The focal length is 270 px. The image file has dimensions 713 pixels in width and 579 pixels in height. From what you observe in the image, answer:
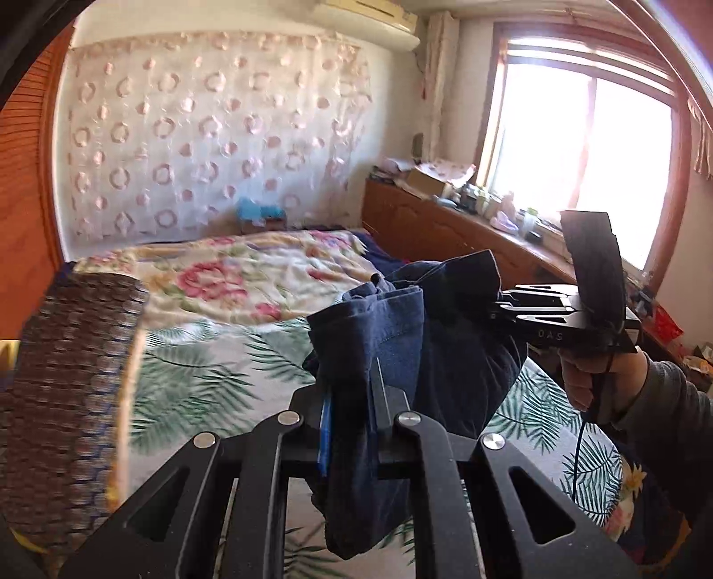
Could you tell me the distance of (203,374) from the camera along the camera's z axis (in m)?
0.290

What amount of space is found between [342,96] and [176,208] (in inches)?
54.36

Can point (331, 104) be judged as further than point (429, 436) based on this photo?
Yes

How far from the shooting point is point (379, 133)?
72.94 inches

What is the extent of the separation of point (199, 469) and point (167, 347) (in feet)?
1.086

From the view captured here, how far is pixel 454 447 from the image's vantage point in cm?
6.8

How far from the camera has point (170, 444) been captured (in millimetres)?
206

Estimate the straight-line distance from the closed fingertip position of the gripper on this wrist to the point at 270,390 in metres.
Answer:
0.197

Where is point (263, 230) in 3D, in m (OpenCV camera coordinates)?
(-0.549, -0.443, 1.651)

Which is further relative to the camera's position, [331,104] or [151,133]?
[331,104]

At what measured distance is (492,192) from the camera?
1.527 m

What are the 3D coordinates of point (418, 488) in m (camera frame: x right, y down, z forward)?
(0.016, 0.045, 0.054)

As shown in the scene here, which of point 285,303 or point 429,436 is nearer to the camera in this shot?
point 429,436

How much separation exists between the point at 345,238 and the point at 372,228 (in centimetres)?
85.2

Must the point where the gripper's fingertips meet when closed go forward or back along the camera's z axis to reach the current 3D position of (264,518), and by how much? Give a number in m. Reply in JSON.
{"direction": "back", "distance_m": 0.089}

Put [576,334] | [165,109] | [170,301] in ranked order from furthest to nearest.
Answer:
[165,109] > [170,301] > [576,334]

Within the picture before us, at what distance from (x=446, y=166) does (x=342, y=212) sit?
0.871m

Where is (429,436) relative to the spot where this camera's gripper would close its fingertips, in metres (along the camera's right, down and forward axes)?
(0.022, 0.003, -0.063)

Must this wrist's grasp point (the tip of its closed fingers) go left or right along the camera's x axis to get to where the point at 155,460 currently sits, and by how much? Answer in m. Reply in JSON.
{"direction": "left", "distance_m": 0.191}

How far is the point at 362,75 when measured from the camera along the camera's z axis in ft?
5.006

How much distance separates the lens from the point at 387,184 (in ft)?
6.167

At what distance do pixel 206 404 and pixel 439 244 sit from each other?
157.5cm

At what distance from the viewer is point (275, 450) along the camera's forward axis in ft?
0.205

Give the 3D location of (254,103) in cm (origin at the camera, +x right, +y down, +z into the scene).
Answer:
(-61.5, -126.2, 136.8)

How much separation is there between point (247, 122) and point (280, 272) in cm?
119.7

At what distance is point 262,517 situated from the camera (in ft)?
0.136

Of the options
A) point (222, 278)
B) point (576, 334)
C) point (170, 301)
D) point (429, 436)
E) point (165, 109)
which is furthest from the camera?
point (165, 109)
